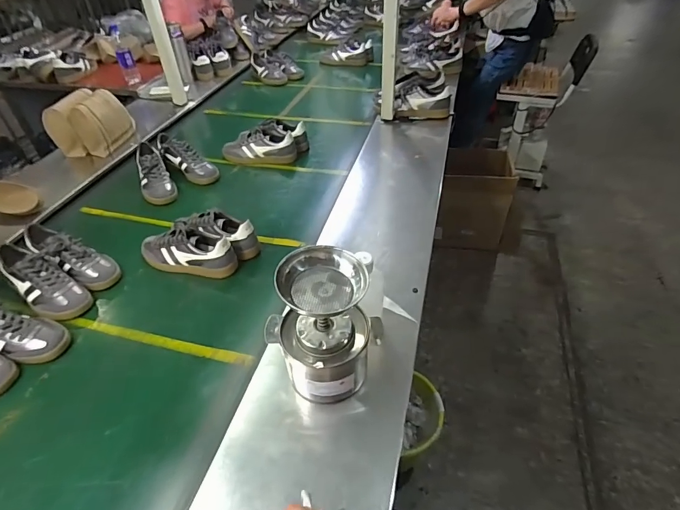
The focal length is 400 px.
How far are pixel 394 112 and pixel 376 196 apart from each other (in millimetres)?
518

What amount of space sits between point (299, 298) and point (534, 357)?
1323mm

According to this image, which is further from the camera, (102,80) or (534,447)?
(102,80)

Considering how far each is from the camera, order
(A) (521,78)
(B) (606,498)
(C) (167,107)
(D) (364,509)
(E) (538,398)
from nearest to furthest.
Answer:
(D) (364,509), (B) (606,498), (E) (538,398), (C) (167,107), (A) (521,78)

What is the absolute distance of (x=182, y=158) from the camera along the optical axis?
1.258 meters

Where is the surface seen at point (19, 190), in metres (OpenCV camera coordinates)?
(-0.880, -0.178, 1.093)

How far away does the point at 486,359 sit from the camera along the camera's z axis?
1.528 metres

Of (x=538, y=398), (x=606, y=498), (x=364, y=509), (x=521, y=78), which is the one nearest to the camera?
(x=364, y=509)

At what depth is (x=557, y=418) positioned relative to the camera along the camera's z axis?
4.584 ft

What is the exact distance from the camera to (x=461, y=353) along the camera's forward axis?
5.177 feet

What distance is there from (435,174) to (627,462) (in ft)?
3.694

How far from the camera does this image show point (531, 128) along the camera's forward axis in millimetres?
2492

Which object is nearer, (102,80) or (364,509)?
(364,509)

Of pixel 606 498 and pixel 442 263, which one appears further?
pixel 442 263

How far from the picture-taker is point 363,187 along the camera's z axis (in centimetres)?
114.4

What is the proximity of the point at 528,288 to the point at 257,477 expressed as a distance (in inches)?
63.24

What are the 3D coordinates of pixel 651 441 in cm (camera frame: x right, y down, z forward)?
(102.4, 61.2, 130.7)

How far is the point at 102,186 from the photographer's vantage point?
1.240 metres

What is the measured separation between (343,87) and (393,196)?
132.8 centimetres

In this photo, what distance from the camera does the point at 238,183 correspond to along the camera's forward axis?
1.297 metres

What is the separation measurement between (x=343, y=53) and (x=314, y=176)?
1.098 meters

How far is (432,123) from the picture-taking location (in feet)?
4.885

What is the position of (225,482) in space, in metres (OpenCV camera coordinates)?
(-0.162, 0.321, 0.563)
